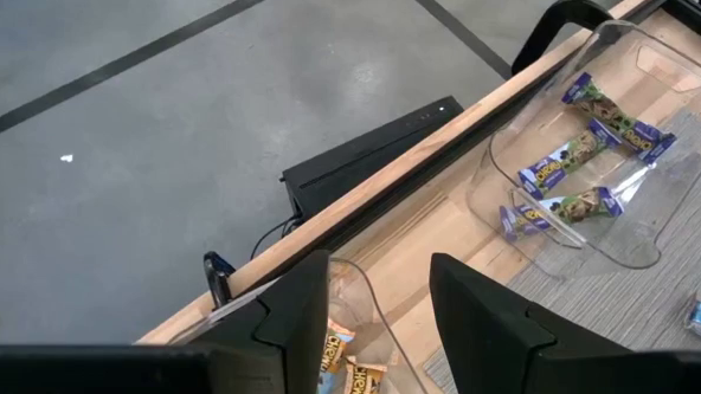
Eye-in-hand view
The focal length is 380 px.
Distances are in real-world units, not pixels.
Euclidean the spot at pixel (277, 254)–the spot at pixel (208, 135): 1.253 m
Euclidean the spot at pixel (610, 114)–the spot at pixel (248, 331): 0.543 m
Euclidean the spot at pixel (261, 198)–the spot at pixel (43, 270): 0.760 m
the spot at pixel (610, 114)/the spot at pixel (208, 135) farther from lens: the spot at pixel (208, 135)
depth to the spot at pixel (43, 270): 1.275 m
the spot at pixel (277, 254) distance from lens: 0.405 m
